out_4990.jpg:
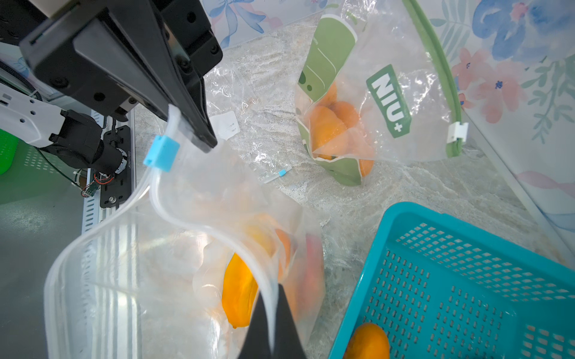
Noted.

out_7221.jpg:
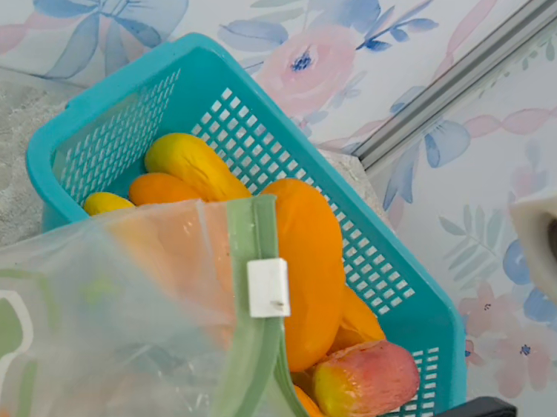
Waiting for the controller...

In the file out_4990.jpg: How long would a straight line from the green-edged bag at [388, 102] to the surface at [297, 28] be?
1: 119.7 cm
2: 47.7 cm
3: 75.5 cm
2

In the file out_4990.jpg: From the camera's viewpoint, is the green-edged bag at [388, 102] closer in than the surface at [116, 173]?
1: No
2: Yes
2

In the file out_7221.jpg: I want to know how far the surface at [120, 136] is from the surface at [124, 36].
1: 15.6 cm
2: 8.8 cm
1

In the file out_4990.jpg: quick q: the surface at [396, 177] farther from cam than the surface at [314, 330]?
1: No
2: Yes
2

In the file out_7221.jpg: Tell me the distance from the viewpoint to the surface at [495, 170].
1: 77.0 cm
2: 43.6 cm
1

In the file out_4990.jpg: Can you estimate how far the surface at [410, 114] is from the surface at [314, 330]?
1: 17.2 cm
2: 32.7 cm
2

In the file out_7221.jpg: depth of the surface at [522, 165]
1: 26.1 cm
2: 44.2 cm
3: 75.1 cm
3

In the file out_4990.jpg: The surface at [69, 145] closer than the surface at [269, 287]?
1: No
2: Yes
1

